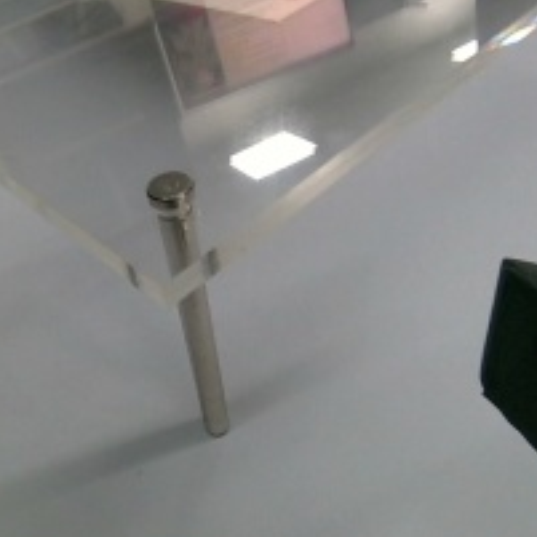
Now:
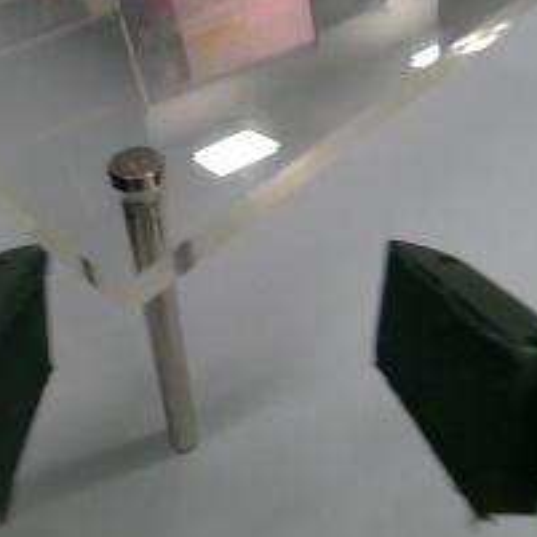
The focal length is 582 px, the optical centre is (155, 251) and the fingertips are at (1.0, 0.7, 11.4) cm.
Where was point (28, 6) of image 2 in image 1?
[64, 19]
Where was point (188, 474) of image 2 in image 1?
[222, 459]
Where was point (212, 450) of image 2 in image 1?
[246, 435]
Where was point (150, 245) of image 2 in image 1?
[183, 252]
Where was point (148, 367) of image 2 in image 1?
[184, 358]
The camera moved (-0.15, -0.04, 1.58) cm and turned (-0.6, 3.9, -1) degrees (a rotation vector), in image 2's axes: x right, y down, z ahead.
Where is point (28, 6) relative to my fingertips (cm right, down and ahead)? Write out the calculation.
In image 1: (64, 19)
Lens distortion: small
Corrected for the turn = (64, 19) rotated by (0.6, -3.9, 1) degrees = (27, 7)
Shift in x = 27 − 28 = -1 px, too small to triangulate
Depth ≈ 21.8 cm
Right of the camera = (x − centre x) × depth ÷ focal length = (28 − 155) × 21.8 ÷ 582 = -4.8 cm
Down from the camera = (y − centre y) × depth ÷ focal length = (6 − 251) × 21.8 ÷ 582 = -9.2 cm
From the fingertips = (right, down, depth) − fingertips = (-4.8, -9.2, 21.8) − (1.0, 0.7, 11.4) = (-5.8, -9.9, 10.4) cm
Would closing now pinch that exact spot? no
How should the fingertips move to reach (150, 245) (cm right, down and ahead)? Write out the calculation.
In image 1: (183, 252)
Lens distortion: small
Corrected for the turn = (183, 252) rotated by (0.6, -3.9, 1) degrees = (143, 246)
Shift in x = 143 − 150 = -7 px, too small to triangulate
Depth ≈ 8.2 cm
Right of the camera = (x − centre x) × depth ÷ focal length = (150 − 155) × 8.2 ÷ 582 = -0.1 cm
Down from the camera = (y − centre y) × depth ÷ focal length = (245 − 251) × 8.2 ÷ 582 = -0.1 cm
From the fingertips = (right, down, depth) − fingertips = (-0.1, -0.1, 8.2) − (1.0, 0.7, 11.4) = (-1.1, -0.8, -3.2) cm
Would closing now pinch that exact spot? maybe
